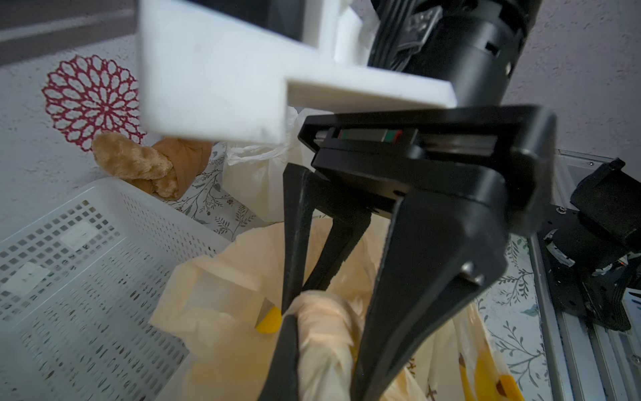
Q: If the white plastic bag at (254, 163) were picked up and set down at the white perforated basket at (83, 348), which way would it have moved across the image: left or right?
A: left
Q: Hey, if I want the gripper to line up with the white perforated basket at (83, 348), should it head down or up in the picture?
A: down
Q: Would the fingertips move past the white plastic bag at (254, 163) with the gripper advancing 0.5 m?
A: yep
